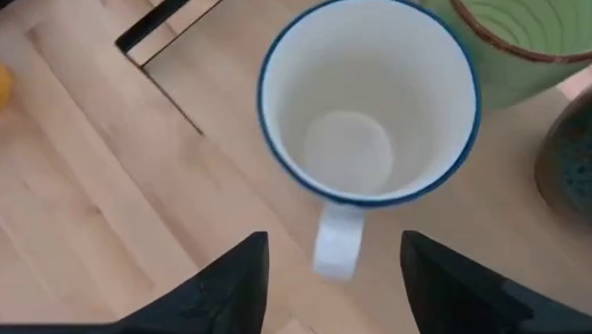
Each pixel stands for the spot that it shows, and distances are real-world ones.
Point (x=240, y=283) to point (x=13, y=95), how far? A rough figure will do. 48 cm
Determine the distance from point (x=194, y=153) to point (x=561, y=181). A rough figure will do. 33 cm
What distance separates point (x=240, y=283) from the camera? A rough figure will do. 7 cm
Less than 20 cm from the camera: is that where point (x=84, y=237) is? No
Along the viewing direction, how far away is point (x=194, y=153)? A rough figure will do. 41 cm
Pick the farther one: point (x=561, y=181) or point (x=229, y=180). Point (x=229, y=180)
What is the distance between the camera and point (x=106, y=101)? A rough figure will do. 42 cm
